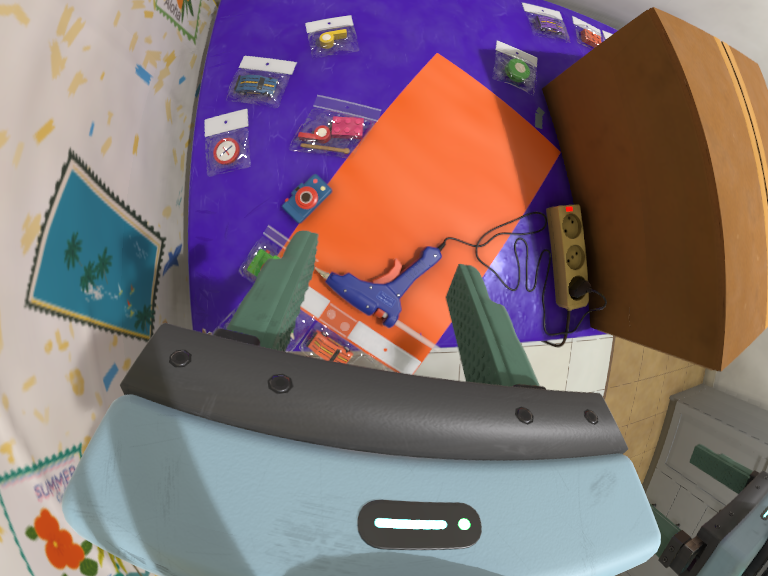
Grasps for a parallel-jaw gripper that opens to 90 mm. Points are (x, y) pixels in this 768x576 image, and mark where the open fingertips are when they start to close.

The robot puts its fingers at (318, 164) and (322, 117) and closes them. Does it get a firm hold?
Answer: Yes

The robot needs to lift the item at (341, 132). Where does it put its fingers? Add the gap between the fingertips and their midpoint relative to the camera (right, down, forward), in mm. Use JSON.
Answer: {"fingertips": [[328, 159], [331, 112]], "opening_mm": 68, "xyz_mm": [-71, -201, 405]}

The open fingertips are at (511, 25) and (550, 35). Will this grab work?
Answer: No

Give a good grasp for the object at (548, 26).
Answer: [[529, 13], [564, 42]]

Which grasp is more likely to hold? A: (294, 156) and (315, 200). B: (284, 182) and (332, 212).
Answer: B

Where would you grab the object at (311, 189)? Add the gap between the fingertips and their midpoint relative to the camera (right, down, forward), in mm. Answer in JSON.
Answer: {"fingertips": [[291, 182], [322, 214]], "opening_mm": 60, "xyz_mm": [-99, -115, 412]}

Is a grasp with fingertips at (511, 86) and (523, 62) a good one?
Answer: Yes

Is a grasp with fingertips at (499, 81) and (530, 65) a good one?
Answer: Yes

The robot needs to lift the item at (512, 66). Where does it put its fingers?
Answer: [[513, 54], [517, 92]]

